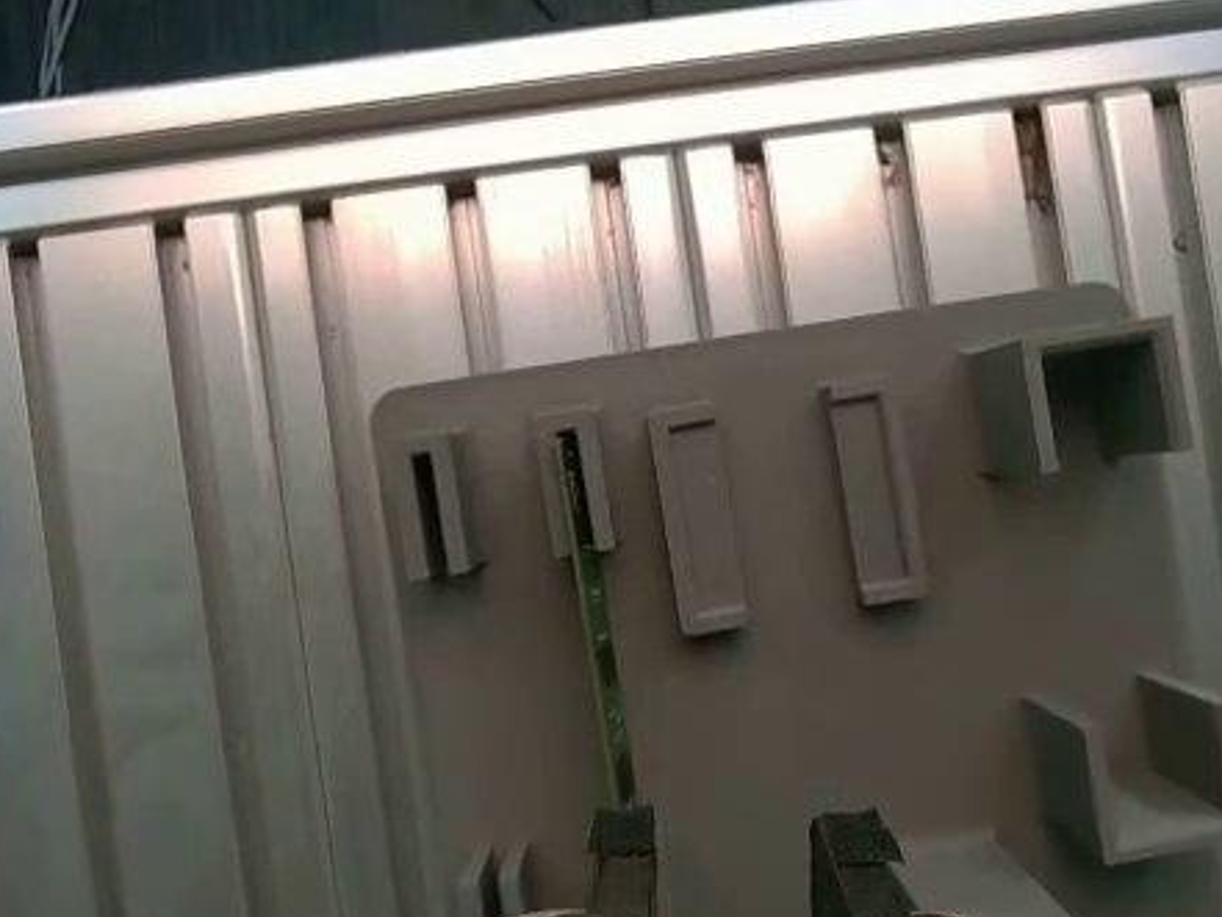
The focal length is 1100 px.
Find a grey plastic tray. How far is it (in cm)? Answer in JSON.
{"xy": [810, 727], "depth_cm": 29.2}
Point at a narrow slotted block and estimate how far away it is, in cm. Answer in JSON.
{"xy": [580, 483], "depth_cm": 27.2}
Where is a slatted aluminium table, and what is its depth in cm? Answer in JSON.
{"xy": [120, 591], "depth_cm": 29.4}
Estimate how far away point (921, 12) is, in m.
0.305
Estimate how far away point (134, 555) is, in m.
0.295
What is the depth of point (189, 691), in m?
0.293
